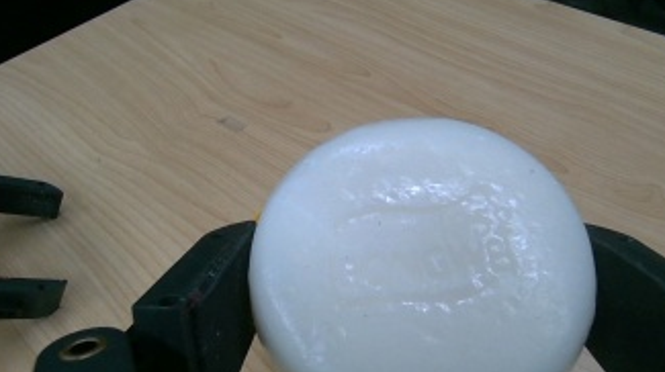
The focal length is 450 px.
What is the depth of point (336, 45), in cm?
36.4
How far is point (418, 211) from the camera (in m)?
0.08
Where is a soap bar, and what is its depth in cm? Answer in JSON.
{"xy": [422, 279], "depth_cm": 7.6}
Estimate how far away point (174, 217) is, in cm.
26.9
